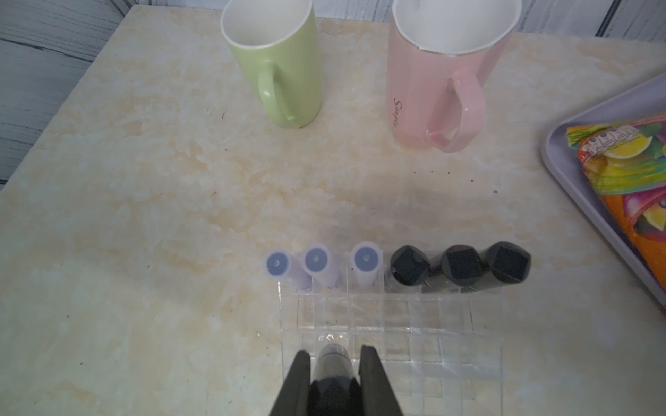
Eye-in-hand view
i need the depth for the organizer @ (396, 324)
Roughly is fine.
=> About 20 cm.
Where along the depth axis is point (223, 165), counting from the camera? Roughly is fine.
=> About 28 cm.
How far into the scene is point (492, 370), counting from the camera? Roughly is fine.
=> About 18 cm.
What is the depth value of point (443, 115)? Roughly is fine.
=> About 19 cm.
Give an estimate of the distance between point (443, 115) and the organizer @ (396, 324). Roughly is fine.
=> About 17 cm.
